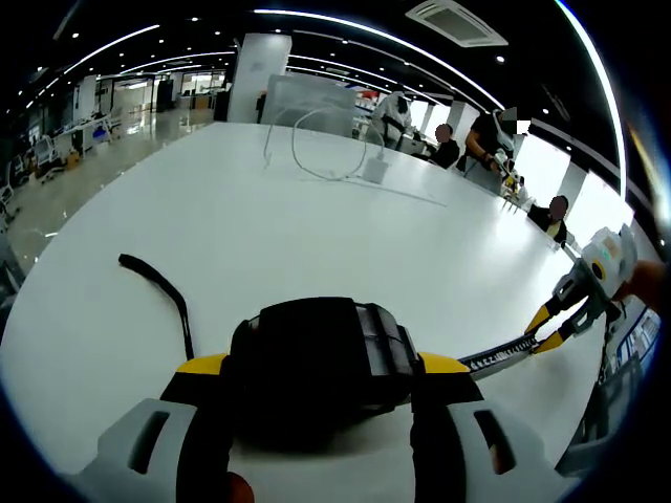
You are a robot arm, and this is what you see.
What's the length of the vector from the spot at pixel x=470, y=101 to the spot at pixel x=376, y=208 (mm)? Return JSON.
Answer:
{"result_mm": 6218}
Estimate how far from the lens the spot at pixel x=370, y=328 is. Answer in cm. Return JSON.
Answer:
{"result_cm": 7.7}
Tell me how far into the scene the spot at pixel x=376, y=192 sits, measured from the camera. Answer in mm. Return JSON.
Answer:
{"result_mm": 437}
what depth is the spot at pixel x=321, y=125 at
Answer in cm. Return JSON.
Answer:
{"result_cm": 102.4}
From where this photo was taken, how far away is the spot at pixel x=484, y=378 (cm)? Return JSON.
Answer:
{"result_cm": 15.2}
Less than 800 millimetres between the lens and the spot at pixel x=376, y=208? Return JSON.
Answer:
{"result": true}
